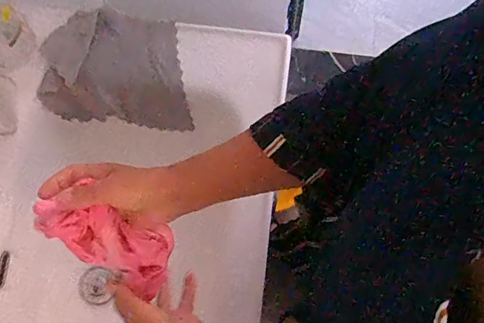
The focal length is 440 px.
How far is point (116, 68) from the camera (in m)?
0.634
